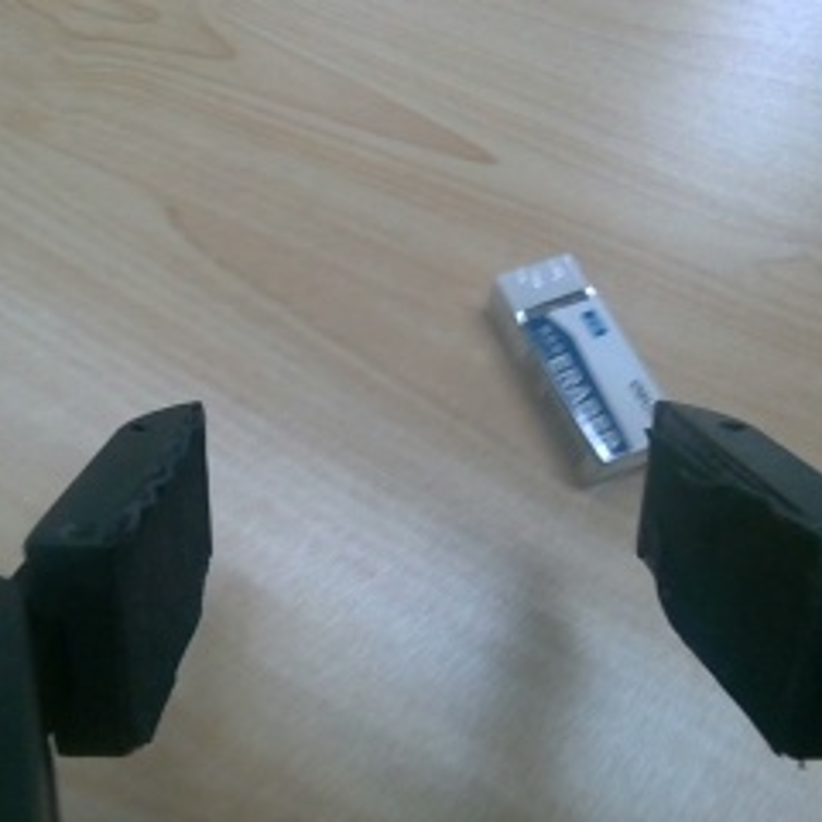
(1) What is the distance between the camera and the eraser at (563, 333)? No need to be exact. Spell it out.
Solution: Fourteen centimetres
(2) How long is the eraser at (563, 333) physically? No need to be exact. Spell it out.
Solution: Four centimetres
(3) I'm about to grab the eraser at (563, 333). How wide is it? No need to be exact. Spell it out.
Solution: Two centimetres
